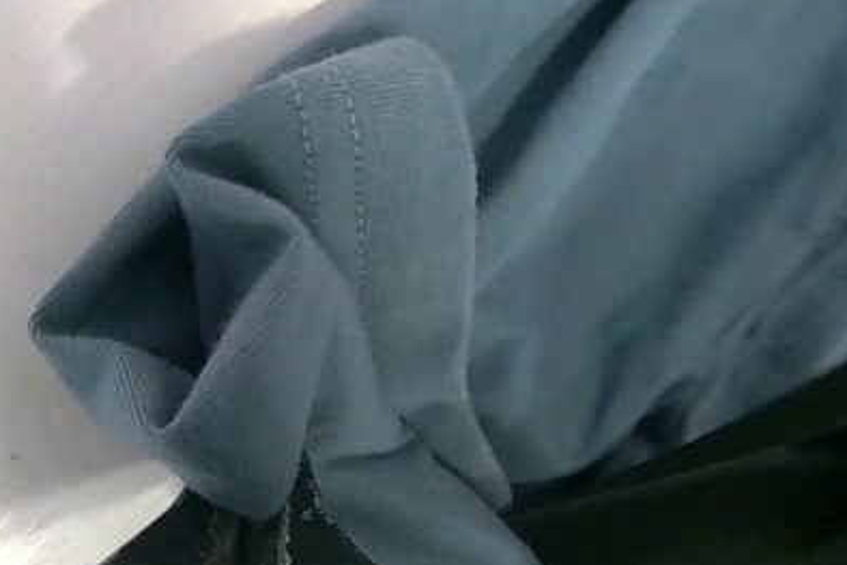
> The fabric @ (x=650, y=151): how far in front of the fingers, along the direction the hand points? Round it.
~6 cm
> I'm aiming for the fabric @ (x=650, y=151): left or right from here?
right
